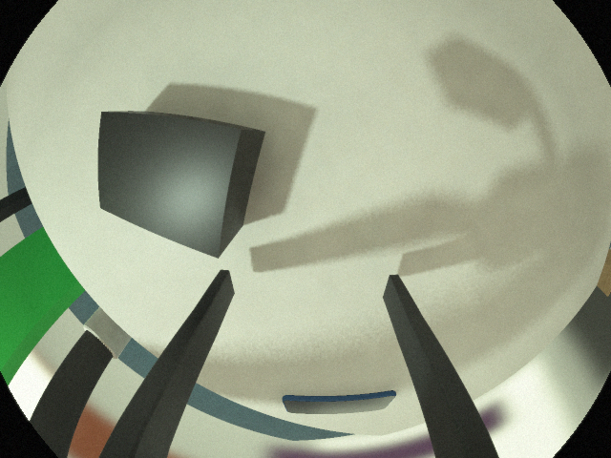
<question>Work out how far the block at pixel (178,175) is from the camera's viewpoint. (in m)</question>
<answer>Maybe 0.066 metres.</answer>
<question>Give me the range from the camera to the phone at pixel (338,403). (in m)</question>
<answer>0.198 metres or so.</answer>
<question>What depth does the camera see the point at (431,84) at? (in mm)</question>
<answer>Roughly 72 millimetres from the viewpoint.</answer>
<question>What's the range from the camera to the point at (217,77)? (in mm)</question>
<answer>About 77 millimetres from the camera.</answer>
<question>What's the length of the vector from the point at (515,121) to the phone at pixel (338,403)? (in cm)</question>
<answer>Approximately 32.5 centimetres.</answer>
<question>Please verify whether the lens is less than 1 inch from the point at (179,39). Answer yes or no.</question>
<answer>no</answer>
